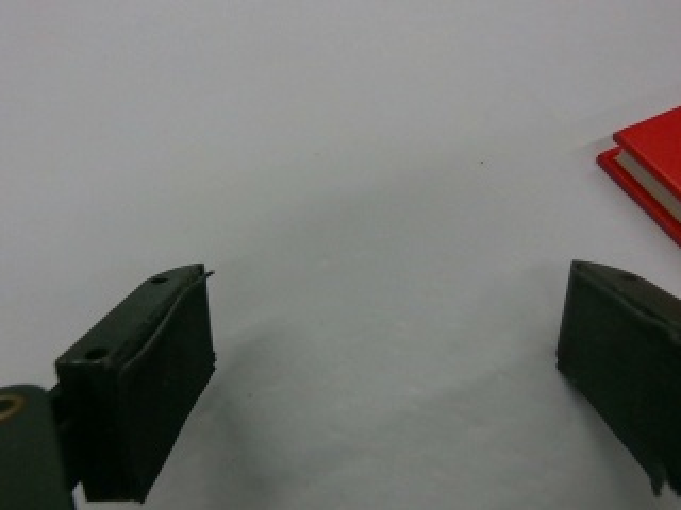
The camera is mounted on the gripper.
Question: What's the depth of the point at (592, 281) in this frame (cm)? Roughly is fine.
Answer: 8 centimetres

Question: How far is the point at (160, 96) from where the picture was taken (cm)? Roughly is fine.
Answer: 16 centimetres

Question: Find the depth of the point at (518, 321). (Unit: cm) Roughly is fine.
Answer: 11 centimetres

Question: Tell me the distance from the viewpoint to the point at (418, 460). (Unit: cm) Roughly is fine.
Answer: 9 centimetres

